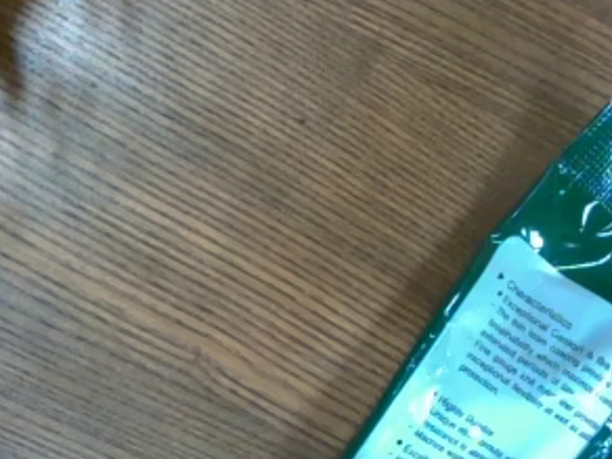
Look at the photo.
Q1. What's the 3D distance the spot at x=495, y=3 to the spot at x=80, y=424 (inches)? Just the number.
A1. 6.2

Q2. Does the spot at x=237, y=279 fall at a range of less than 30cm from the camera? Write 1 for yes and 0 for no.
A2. 1

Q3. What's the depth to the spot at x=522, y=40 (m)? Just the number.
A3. 0.179

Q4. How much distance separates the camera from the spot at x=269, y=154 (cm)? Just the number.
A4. 17.9

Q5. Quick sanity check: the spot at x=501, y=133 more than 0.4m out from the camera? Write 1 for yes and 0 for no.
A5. 0

